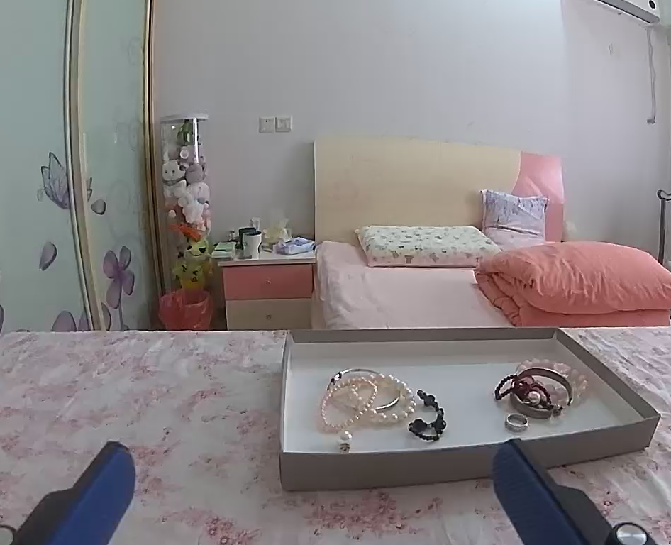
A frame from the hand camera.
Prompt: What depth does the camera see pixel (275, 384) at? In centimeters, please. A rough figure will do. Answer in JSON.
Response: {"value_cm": 42}

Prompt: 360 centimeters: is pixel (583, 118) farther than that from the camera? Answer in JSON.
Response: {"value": false}

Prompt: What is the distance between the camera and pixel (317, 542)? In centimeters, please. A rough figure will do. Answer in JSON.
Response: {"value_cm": 23}

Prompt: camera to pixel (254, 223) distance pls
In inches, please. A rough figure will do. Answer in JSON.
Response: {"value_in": 93}

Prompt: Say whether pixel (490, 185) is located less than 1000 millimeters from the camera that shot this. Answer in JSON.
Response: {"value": false}

